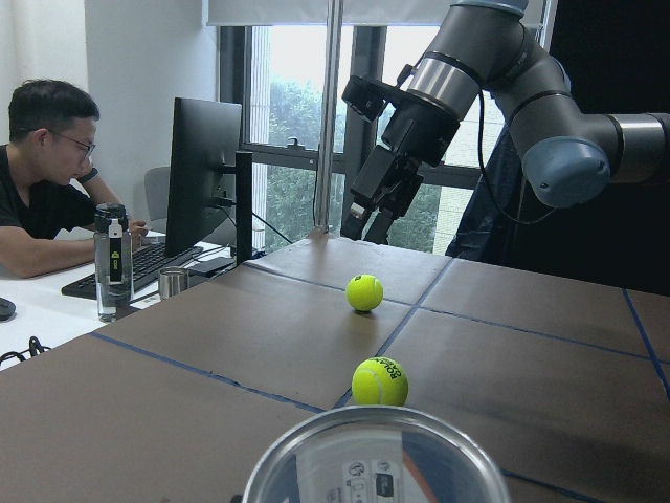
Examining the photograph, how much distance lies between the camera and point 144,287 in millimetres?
1132

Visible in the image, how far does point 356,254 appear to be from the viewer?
126.2cm

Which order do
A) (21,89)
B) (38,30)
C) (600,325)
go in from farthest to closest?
(38,30) > (21,89) > (600,325)

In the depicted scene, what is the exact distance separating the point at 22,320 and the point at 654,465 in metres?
1.069

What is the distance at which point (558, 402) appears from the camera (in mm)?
645

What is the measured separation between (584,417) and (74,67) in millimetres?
2260

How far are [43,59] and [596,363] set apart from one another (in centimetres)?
235.7

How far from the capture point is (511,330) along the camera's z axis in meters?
0.862

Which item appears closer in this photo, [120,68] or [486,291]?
[486,291]

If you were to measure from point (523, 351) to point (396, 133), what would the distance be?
1.552ft

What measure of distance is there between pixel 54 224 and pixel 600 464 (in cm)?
147.4

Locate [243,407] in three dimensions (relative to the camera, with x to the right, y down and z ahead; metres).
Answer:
(-0.110, 0.182, 0.582)

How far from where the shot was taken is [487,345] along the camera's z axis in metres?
0.798

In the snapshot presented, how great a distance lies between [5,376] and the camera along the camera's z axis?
0.602m

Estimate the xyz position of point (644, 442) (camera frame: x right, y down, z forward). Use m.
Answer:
(0.365, 0.223, 0.573)

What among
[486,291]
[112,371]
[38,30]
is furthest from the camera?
[38,30]

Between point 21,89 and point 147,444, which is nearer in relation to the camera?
point 147,444

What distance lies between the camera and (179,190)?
3.184 feet

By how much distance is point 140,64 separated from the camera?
7.570 ft

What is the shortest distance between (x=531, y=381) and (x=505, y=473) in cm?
21.6

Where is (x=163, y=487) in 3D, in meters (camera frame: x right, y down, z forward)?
(-0.159, 0.217, 0.452)

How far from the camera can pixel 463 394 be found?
64.7 centimetres

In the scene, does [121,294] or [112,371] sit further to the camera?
[121,294]
